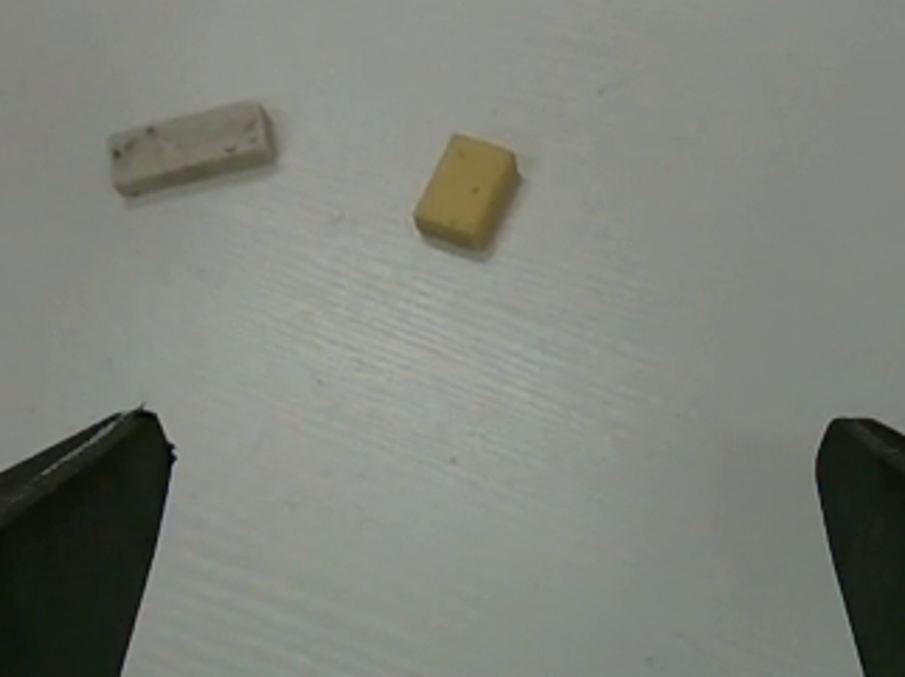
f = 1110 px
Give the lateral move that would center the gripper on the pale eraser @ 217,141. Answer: Left by 9 cm.
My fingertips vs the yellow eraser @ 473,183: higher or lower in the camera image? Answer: Lower.
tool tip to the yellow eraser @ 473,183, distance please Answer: 20 cm.
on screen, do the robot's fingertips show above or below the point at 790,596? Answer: Above.
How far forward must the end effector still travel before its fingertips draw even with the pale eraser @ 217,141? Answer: 19 cm.
